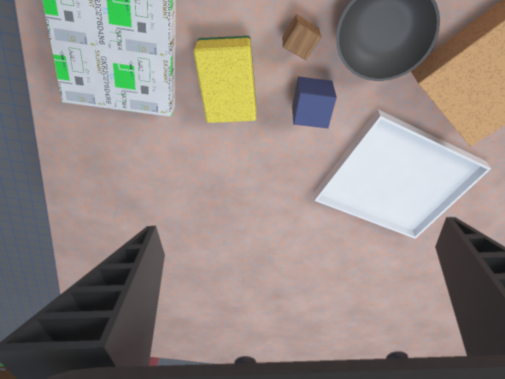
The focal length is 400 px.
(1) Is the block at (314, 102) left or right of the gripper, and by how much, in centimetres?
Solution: 3.9 centimetres right, approximately.
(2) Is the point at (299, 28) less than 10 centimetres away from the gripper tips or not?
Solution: nope
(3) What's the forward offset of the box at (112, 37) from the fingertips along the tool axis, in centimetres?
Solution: 29.4 centimetres along the approach axis.
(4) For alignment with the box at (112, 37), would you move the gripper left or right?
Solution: left
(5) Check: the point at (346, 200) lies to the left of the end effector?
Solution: nope
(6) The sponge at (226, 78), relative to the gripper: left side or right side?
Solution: The answer is left.
